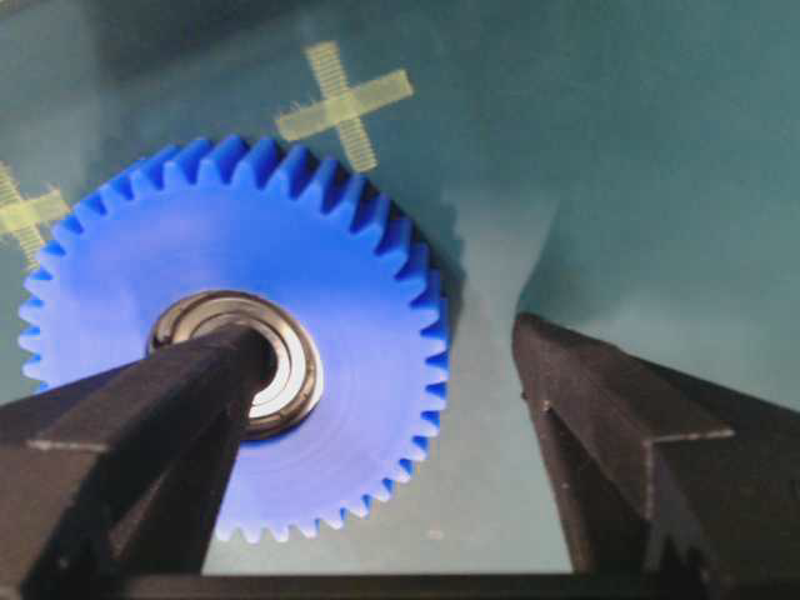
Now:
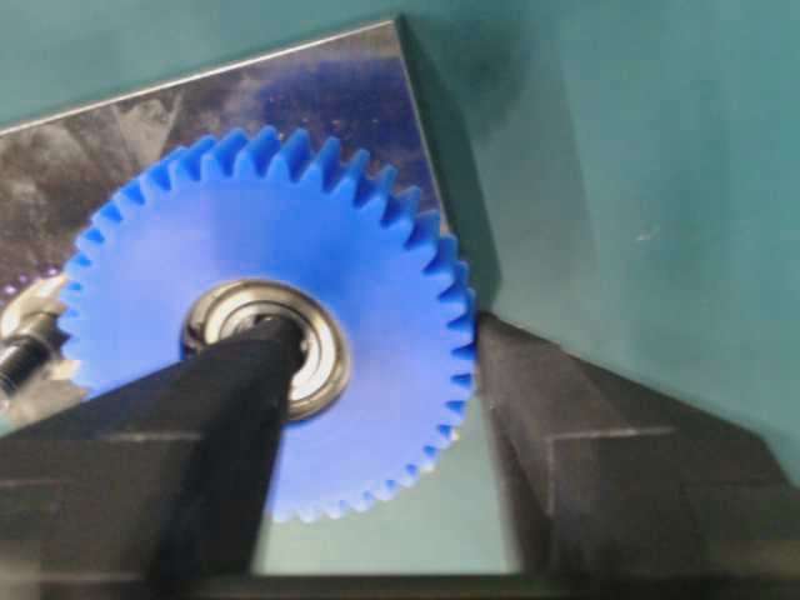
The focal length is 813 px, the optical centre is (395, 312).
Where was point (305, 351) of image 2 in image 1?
moved
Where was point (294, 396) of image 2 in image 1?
moved
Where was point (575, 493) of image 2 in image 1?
on the gripper
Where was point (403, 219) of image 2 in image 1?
moved
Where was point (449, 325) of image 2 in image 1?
moved
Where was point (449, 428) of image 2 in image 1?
moved
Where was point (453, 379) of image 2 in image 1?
moved
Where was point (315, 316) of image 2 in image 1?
moved
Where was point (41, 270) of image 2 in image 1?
out of view
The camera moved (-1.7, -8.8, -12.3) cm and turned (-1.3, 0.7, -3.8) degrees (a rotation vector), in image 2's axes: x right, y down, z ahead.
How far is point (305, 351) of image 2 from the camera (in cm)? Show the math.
Same point in image 1: it moved, so can't triangulate
Depth ≈ 15.8 cm
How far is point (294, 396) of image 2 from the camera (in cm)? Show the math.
Same point in image 1: it moved, so can't triangulate
Depth ≈ 16.2 cm
